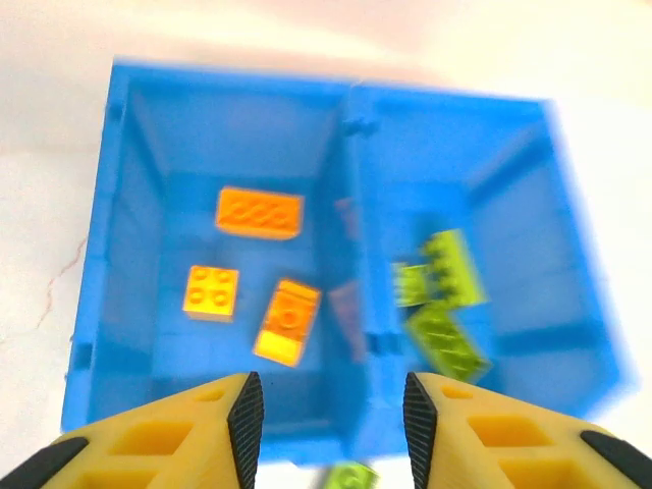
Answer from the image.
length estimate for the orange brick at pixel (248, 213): 66 mm
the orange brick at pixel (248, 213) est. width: 36 mm
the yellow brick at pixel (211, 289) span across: 33 mm
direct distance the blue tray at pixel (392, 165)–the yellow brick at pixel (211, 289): 184 mm
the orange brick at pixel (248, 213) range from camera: 317 mm
